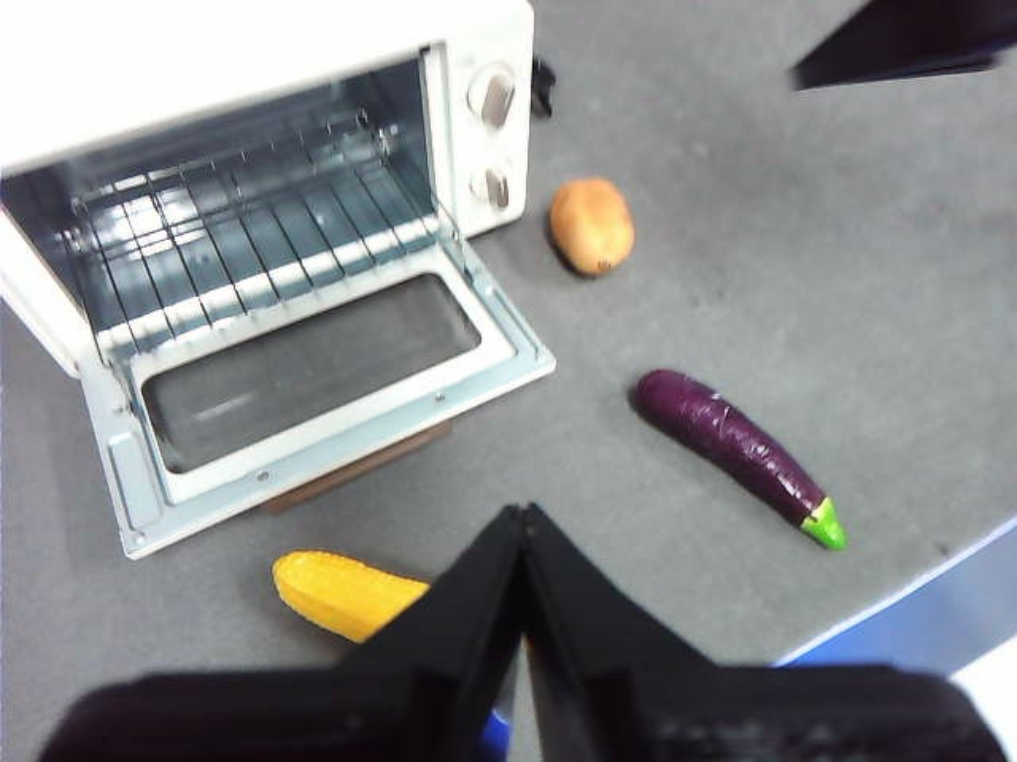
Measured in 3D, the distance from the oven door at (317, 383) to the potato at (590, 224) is 24 centimeters.
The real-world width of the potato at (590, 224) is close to 7 centimeters.
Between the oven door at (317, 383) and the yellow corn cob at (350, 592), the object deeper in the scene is the oven door.
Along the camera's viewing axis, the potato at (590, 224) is 57 centimeters out.
